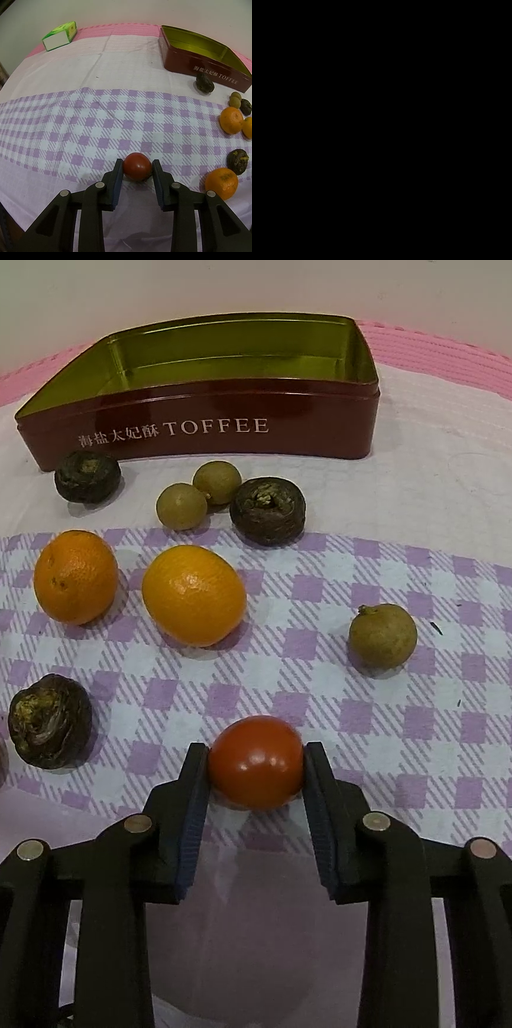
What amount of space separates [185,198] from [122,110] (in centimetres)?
12.7

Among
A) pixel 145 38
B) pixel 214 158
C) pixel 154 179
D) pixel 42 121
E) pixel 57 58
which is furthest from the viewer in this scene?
pixel 145 38

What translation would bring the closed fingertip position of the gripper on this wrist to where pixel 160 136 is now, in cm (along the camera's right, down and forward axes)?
(3.0, -2.7, 1.1)

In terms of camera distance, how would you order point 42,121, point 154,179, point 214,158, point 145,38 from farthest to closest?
point 145,38, point 42,121, point 214,158, point 154,179

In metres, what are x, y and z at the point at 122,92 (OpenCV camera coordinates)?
(-0.005, -0.049, 0.173)

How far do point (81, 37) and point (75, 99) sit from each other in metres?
0.31

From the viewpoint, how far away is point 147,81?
183 mm

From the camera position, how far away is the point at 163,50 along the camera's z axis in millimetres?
201

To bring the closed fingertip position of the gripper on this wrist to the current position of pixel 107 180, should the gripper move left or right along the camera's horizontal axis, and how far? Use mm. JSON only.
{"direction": "left", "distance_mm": 27}

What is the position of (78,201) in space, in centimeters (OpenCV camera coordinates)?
(-3.3, 5.0, 6.3)

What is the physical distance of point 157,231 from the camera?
0.286 feet

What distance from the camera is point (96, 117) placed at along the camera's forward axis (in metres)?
0.15

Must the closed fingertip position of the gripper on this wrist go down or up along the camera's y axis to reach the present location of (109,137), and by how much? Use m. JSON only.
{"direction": "up", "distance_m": 0.027}

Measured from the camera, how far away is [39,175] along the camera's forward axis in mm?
121

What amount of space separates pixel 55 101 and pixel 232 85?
1.170 ft

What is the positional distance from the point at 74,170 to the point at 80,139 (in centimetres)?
3.9

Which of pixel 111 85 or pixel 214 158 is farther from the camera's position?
pixel 111 85

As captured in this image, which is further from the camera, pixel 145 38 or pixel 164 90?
pixel 145 38

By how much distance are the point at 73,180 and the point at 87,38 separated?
39.4 centimetres

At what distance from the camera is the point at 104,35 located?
0.29 metres

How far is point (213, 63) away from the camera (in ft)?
0.50

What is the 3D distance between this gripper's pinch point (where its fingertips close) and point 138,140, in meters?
0.03

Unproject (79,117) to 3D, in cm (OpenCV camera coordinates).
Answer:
(-6.5, -1.2, 15.6)

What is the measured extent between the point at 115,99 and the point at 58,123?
0.09 m

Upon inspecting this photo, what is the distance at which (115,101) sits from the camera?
0.17 metres

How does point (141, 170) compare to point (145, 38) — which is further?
point (145, 38)

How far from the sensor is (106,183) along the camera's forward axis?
81 mm
